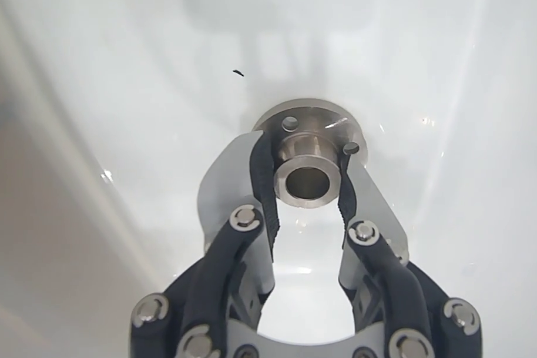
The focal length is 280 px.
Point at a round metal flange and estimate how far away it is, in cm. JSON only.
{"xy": [310, 132], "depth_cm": 12.1}
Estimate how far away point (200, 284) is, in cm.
7.1
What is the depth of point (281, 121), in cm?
12.1
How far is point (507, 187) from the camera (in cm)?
15.2
